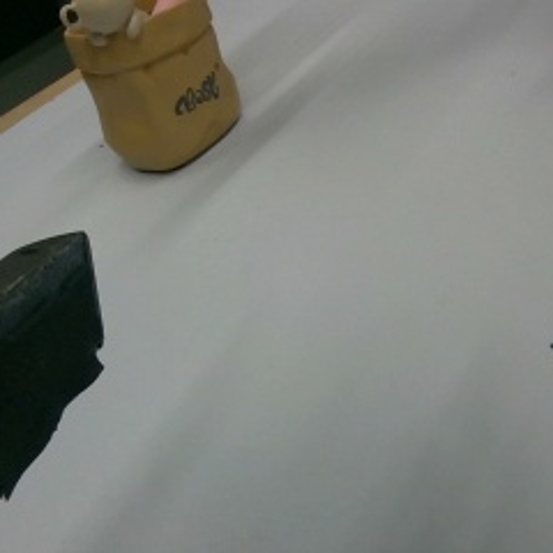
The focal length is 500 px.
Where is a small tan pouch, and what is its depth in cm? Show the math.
Location: (157, 77)
Opposite edges: (141, 35), (186, 163)
Span in the image = sqrt((186 - 141)^2 + (163 - 35)^2) = 136 px
Real span: about 6.9 cm
Depth = focal length * real span / span in the image = 500 * 6.9 / 136 = 25.4 cm
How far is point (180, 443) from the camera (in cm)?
16.5
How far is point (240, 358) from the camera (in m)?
0.183
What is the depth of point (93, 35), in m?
0.235
